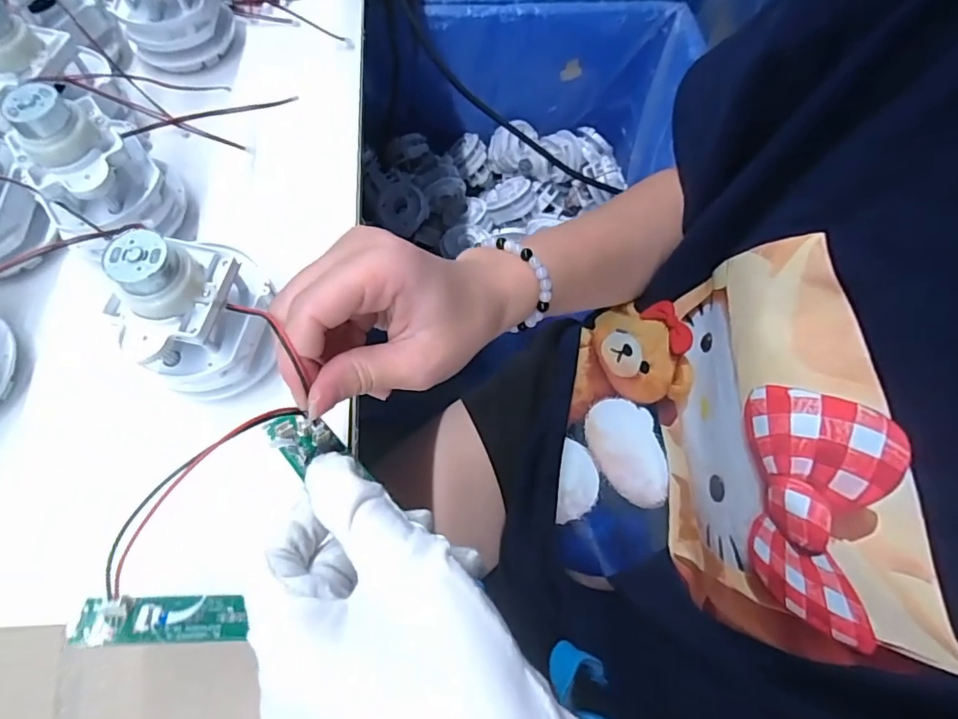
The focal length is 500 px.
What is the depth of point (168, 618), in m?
0.180
